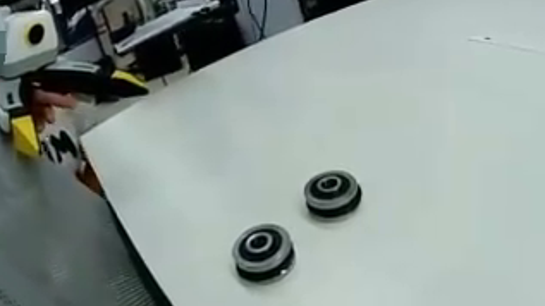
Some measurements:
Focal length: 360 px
The real-world width of the small metal wheel at 265,253 is close to 4.2 cm.
The distance from the camera to the small metal wheel at 265,253 is 24.0 cm.
